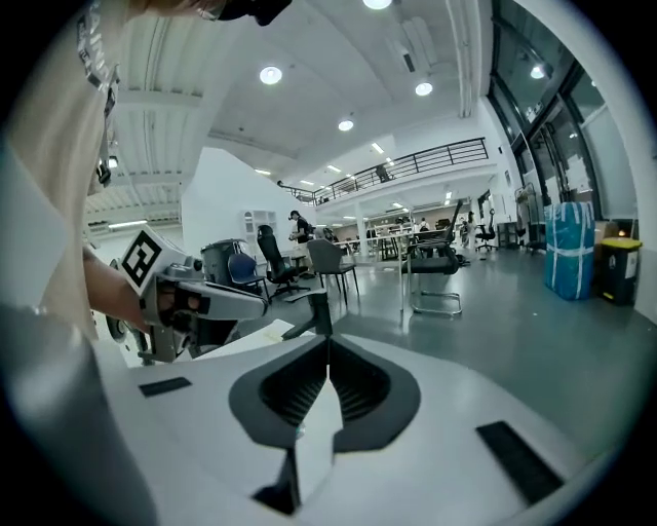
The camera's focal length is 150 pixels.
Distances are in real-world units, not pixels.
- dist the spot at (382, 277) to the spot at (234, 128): 6.89 m
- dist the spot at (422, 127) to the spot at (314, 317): 7.25 m
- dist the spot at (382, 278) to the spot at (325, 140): 6.80 m
